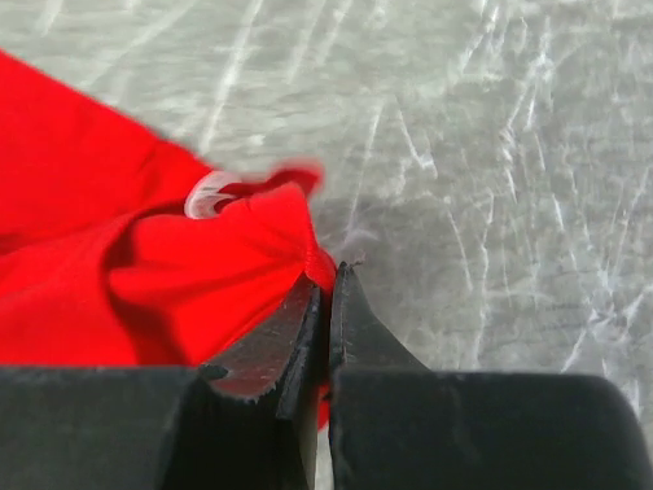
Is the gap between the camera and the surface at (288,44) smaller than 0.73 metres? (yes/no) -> Yes
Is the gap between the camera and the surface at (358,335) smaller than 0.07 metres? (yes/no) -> No
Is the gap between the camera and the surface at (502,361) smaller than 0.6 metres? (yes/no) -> Yes
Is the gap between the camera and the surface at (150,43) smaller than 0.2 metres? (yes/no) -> No
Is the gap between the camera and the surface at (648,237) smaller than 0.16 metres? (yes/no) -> No
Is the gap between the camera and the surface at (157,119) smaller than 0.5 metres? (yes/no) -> Yes
